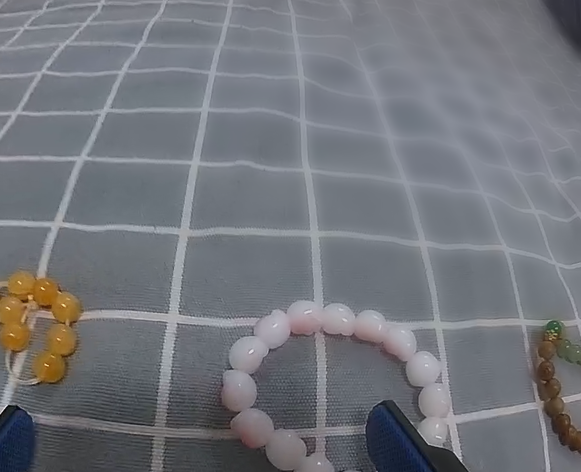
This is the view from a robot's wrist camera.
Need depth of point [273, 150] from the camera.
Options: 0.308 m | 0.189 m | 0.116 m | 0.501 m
0.189 m
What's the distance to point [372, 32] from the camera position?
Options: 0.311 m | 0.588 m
0.311 m
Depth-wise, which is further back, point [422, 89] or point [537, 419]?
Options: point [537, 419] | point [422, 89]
point [422, 89]
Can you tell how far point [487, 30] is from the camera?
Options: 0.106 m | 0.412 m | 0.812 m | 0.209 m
0.412 m
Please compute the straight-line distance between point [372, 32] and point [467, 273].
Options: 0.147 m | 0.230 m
0.230 m
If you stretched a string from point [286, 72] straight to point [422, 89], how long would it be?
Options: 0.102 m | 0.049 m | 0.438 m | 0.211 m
0.102 m
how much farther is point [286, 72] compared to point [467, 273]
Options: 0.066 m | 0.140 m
0.066 m
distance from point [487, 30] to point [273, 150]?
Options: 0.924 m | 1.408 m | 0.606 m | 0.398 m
0.398 m
